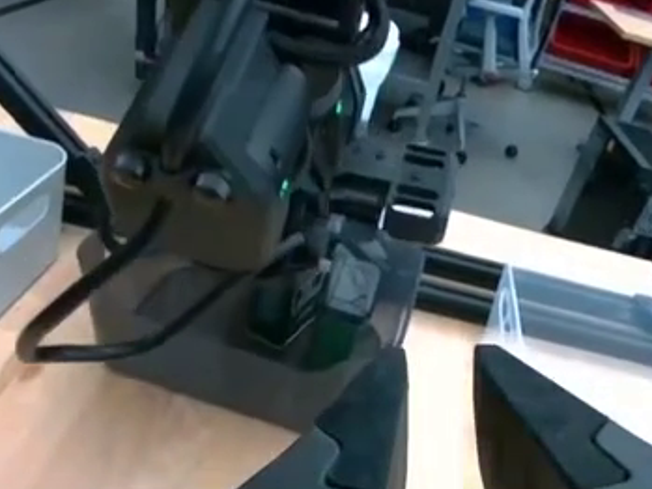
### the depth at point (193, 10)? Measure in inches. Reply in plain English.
That's 8.0in.

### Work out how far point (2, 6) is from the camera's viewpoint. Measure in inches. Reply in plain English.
Roughly 126.2in.

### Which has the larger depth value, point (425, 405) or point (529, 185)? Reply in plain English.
That's point (529, 185).

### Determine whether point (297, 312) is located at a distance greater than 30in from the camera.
No.

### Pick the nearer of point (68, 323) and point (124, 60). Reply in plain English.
Point (68, 323) is in front.

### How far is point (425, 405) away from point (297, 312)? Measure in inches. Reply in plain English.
approx 5.0in

